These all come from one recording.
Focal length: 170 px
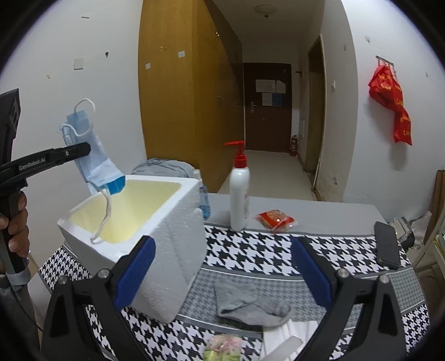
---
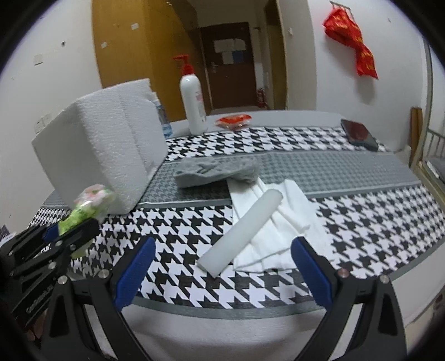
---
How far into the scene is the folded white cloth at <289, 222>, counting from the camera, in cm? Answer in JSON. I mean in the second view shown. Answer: {"answer_cm": 15.6}
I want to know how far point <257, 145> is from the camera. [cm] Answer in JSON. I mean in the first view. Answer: {"answer_cm": 375.9}
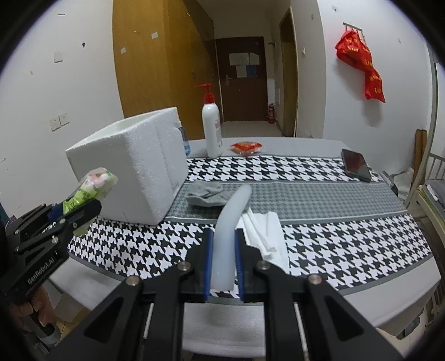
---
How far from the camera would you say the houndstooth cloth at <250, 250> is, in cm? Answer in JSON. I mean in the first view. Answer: {"answer_cm": 33.3}
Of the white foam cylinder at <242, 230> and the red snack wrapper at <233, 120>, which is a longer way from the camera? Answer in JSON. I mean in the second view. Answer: {"answer": "red snack wrapper"}
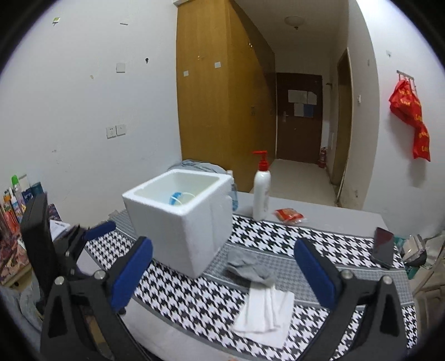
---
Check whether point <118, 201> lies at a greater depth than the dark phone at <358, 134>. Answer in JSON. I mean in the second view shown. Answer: {"answer": false}
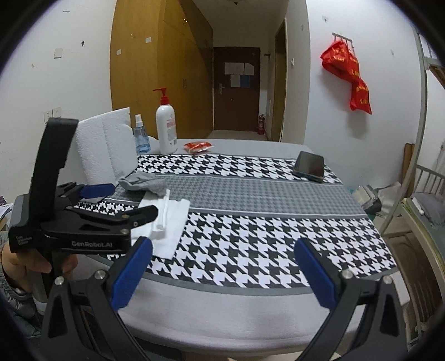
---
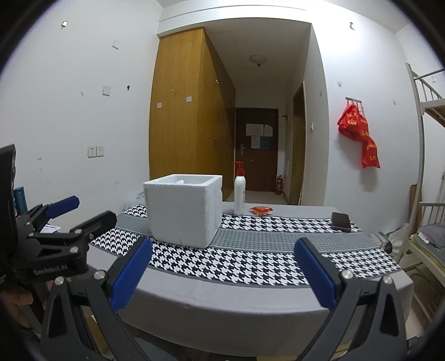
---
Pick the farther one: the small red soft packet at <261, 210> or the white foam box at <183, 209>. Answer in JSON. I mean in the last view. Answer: {"answer": "small red soft packet"}
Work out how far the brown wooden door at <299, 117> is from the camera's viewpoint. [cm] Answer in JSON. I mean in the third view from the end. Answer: {"answer_cm": 323.5}
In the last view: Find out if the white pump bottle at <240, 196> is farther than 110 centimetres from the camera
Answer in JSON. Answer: {"answer": false}
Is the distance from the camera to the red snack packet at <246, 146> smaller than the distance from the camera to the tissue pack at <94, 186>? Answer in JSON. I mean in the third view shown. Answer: {"answer": false}
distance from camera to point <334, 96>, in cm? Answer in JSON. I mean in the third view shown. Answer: {"answer_cm": 96.9}
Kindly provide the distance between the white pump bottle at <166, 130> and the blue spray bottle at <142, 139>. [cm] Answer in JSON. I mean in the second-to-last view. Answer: {"answer_cm": 11.6}
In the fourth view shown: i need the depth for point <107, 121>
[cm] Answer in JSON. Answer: {"answer_cm": 96.7}
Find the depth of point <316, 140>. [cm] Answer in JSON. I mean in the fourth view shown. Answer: {"answer_cm": 326.3}
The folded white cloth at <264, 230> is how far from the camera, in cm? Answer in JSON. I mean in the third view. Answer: {"answer_cm": 23.9}
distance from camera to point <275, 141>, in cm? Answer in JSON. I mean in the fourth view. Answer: {"answer_cm": 370.3}
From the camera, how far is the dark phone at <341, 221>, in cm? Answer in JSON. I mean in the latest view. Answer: {"answer_cm": 51.3}
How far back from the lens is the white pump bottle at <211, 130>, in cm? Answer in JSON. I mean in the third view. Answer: {"answer_cm": 41.4}
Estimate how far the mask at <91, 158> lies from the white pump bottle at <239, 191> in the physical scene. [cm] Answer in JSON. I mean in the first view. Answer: {"answer_cm": 27.0}
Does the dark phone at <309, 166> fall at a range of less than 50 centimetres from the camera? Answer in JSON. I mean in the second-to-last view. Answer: {"answer": true}
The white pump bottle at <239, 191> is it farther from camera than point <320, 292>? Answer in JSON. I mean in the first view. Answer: {"answer": true}
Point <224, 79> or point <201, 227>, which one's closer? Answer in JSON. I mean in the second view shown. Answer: {"answer": "point <201, 227>"}
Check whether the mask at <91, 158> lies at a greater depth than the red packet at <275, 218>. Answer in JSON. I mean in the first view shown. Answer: {"answer": false}
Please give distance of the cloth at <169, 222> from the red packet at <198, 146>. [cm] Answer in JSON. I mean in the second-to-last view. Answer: {"answer_cm": 28.3}
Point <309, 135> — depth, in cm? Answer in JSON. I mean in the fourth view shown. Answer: {"answer_cm": 328.0}
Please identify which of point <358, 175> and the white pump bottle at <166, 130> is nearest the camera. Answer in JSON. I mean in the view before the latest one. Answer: {"answer": "white pump bottle at <166, 130>"}
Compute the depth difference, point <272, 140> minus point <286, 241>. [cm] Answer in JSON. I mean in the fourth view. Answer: {"answer_cm": 301.1}
